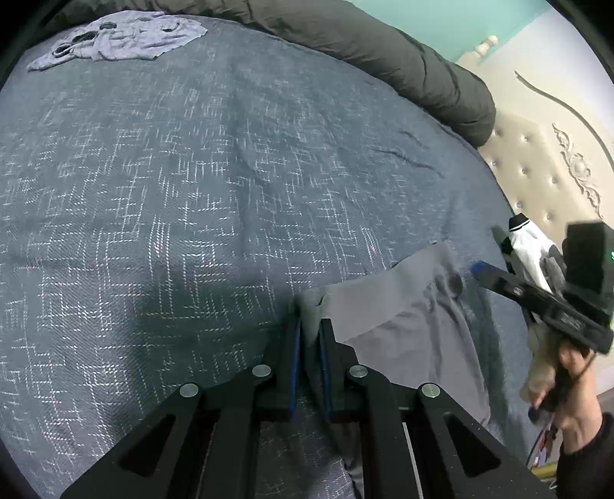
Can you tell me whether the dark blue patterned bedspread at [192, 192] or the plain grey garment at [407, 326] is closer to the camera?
The dark blue patterned bedspread, I think.
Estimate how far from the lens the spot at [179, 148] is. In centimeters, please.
The spot at [179, 148] sits about 12.6 cm away.
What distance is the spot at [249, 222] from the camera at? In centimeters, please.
I'd say 13.2 cm.
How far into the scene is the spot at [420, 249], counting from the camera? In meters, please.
It's roughly 0.213 m from the lens.
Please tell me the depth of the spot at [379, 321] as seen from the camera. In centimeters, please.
It's roughly 14.8 cm from the lens.
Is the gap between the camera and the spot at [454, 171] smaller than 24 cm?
nope
